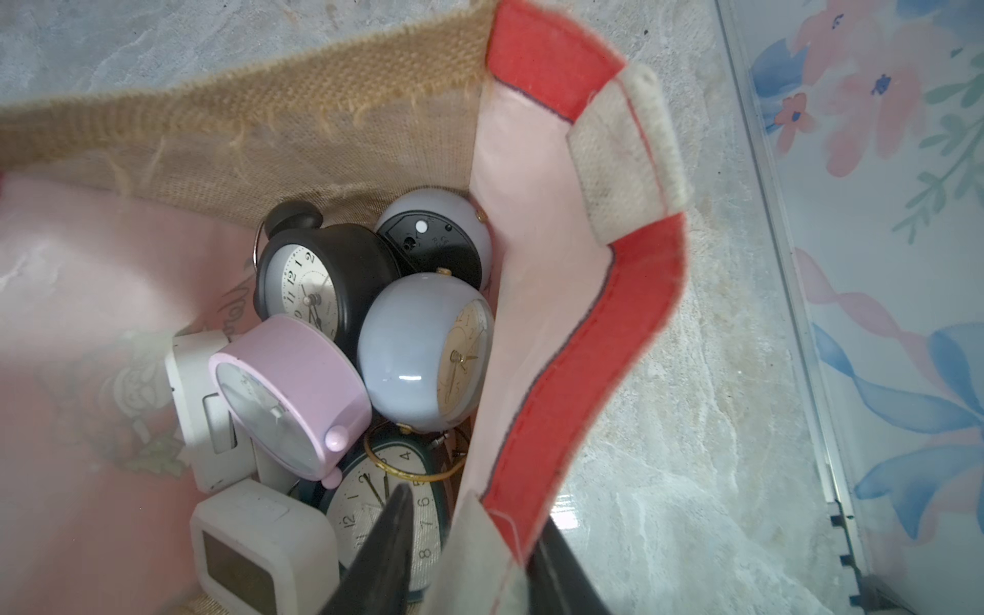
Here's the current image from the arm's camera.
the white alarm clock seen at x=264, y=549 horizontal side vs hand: left
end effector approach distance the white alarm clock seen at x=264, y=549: 4.0 cm
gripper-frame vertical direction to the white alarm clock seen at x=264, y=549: down
